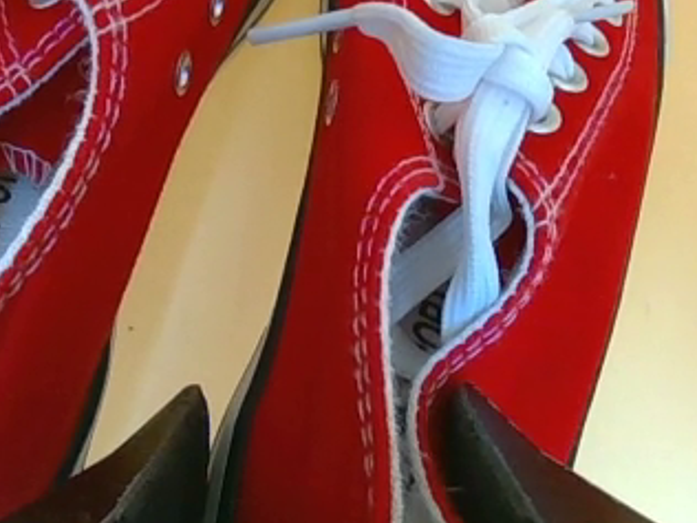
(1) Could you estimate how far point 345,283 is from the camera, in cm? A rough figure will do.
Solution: around 13 cm
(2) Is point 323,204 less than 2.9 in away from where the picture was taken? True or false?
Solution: false
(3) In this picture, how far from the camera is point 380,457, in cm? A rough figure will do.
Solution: around 12 cm
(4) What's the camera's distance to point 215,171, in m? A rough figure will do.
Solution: around 0.19 m
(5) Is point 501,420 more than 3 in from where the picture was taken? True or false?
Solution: true
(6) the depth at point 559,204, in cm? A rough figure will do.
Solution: around 15 cm
